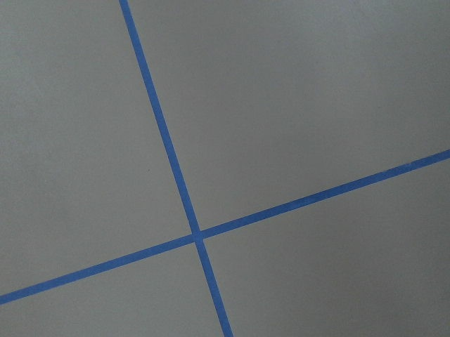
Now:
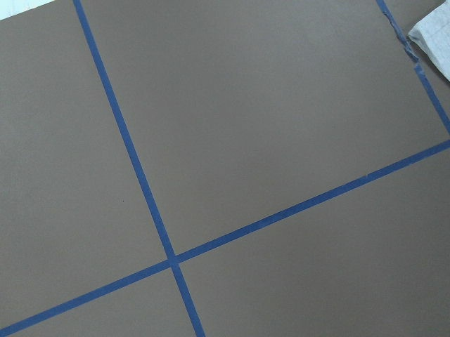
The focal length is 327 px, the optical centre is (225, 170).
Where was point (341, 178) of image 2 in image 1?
[382, 164]
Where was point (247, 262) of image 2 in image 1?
[275, 244]
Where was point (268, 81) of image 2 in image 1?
[313, 51]
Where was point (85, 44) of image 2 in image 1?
out of view
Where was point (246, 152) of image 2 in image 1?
[282, 127]
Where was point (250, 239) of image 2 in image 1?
[279, 221]
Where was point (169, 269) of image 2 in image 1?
[193, 244]
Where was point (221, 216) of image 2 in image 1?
[250, 194]
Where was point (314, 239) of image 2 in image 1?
[347, 225]
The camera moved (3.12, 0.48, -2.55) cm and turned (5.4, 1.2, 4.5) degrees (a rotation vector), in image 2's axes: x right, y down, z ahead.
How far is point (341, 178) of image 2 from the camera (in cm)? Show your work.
Match in image 1: (382, 164)
Lens distortion: small
With the camera's turn undone = (382, 164) rotated by (-5.4, -1.2, -4.5) degrees = (374, 183)
Shift in x = 374 − 341 = 33 px
Pixels from centre = 374 − 225 = 149 px
Depth = (focal length × move right − pixels from centre × move ahead) ÷ shift = (327 × 3.12 − 149 × (-2.55)) ÷ 33 = (1020.24 − (-379.95)) ÷ 33 = 1400.19 ÷ 33 = 42.4 cm
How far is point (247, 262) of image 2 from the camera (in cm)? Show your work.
Match in image 1: (275, 244)
Lens distortion: small
With the camera's turn undone = (275, 244) rotated by (-5.4, -1.2, -4.5) degrees = (276, 273)
Shift in x = 276 − 247 = 29 px
Pixels from centre = 276 − 225 = 51 px
Depth = (focal length × move right − pixels from centre × move ahead) ÷ shift = (327 × 3.12 − 51 × (-2.55)) ÷ 29 = (1020.24 − (-130.05)) ÷ 29 = 1150.29 ÷ 29 = 39.7 cm
